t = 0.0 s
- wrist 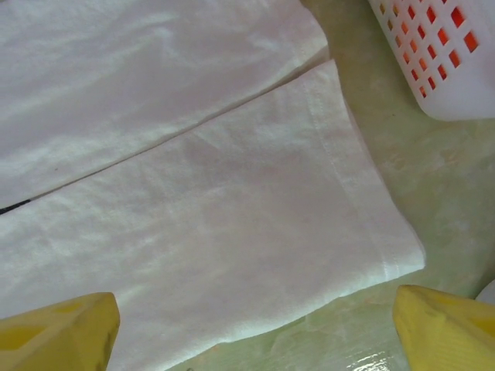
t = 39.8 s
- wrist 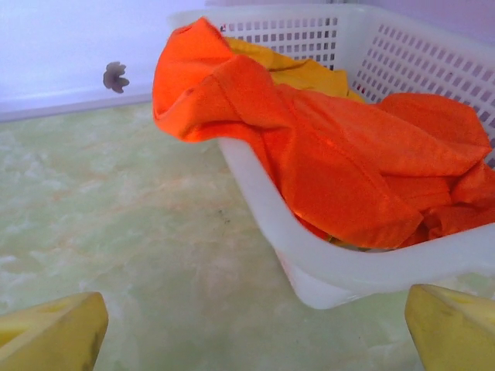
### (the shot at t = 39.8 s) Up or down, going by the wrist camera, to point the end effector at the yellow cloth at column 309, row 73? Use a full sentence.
To point straight at the yellow cloth at column 309, row 73, the robot's hand shifts in its camera picture up.

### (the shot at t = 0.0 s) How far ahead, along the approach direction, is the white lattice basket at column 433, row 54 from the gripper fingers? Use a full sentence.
In the gripper's forward direction, the gap from the tips to the white lattice basket at column 433, row 54 measures 0.077 m.

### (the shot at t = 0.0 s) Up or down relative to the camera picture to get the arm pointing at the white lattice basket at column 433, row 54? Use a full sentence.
To point straight at the white lattice basket at column 433, row 54, the robot's hand shifts in its camera picture up.

